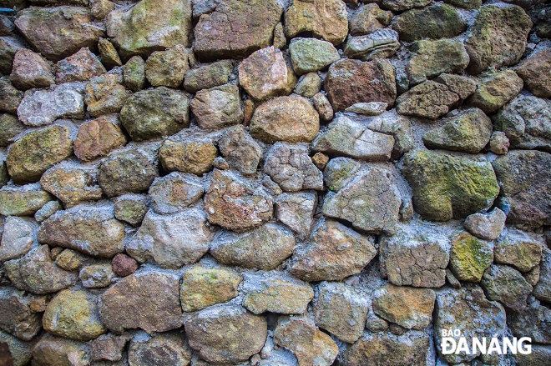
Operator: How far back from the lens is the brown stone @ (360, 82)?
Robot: About 114.1 centimeters
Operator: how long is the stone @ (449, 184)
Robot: About 29.5 centimeters
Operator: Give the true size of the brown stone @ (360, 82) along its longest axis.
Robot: About 22.9 centimeters
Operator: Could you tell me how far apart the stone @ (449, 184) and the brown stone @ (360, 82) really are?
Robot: About 42.6 centimeters
